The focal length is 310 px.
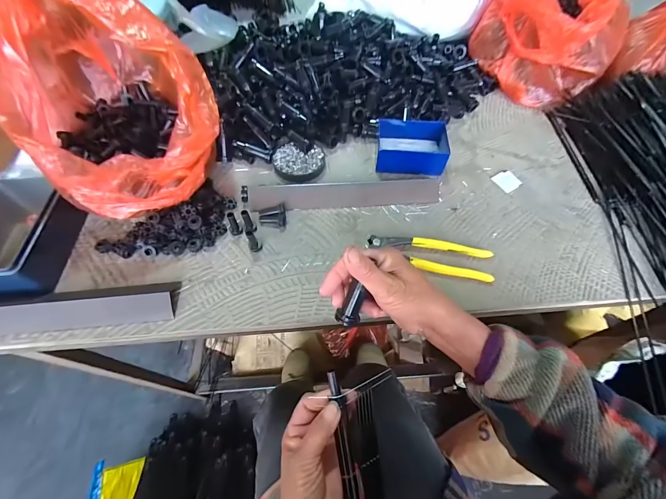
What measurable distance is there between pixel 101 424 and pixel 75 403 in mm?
113

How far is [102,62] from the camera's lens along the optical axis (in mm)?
482

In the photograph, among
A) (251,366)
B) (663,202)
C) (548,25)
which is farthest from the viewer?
(251,366)

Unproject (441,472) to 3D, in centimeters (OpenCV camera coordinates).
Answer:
(15.6, 31.9, 44.3)

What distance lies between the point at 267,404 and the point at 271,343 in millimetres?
534

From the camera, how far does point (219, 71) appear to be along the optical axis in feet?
1.81

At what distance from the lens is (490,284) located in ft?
1.31

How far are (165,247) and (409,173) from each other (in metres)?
0.38

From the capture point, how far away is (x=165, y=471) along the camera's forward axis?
886mm

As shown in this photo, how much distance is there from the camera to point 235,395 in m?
1.07

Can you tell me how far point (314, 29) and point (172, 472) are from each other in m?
1.18

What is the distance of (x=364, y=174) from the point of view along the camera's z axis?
501 mm

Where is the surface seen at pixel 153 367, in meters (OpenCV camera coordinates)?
(-0.656, 0.431, 1.126)

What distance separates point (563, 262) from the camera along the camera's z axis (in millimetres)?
418

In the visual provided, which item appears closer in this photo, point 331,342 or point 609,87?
point 609,87

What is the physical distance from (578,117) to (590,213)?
224mm

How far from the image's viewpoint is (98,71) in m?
0.50

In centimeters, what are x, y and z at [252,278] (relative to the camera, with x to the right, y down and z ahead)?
(-10.5, 3.8, 40.4)

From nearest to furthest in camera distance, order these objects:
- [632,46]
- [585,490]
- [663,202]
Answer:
[585,490], [663,202], [632,46]

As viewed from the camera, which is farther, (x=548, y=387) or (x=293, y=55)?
(x=293, y=55)

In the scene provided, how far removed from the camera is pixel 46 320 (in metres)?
0.45

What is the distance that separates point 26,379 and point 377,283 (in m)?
1.47

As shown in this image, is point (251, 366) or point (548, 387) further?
point (251, 366)
